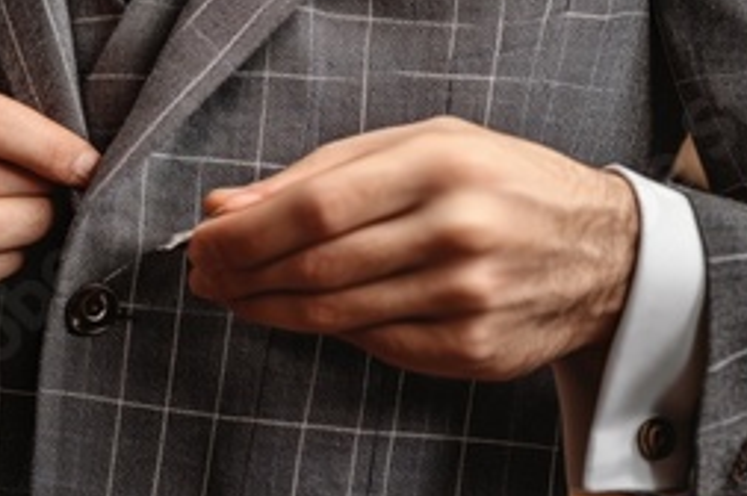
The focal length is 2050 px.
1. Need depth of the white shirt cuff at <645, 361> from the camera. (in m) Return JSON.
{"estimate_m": 0.732}
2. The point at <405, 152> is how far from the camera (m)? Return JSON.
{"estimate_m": 0.683}
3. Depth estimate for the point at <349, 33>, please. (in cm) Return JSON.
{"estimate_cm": 77.0}
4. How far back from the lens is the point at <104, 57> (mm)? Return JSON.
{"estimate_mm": 790}
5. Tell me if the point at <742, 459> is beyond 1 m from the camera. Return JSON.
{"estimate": false}
